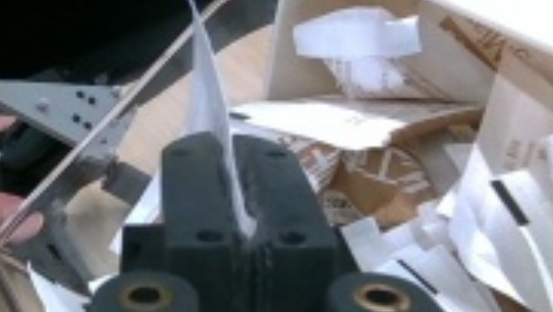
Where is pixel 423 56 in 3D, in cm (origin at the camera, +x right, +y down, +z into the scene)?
(3.4, -2.4, 16.8)

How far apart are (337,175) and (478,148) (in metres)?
0.034

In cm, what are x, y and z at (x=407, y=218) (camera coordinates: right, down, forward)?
(3.0, 1.5, 16.5)

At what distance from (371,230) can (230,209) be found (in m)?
0.069

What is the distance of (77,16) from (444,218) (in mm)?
617

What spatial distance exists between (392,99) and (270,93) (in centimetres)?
3.8

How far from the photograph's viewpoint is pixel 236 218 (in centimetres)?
8.9

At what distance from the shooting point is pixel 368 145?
159 millimetres

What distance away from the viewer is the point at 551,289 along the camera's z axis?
0.434 ft

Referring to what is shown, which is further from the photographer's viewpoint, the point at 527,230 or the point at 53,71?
the point at 53,71

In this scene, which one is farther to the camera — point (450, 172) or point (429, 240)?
point (450, 172)

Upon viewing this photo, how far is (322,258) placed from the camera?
0.259 ft

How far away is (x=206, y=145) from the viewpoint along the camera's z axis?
0.361 ft

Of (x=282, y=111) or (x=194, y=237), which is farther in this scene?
(x=282, y=111)

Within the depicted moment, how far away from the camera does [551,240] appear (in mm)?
135

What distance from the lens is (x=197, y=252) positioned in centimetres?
7.9

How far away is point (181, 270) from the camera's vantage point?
0.260 feet
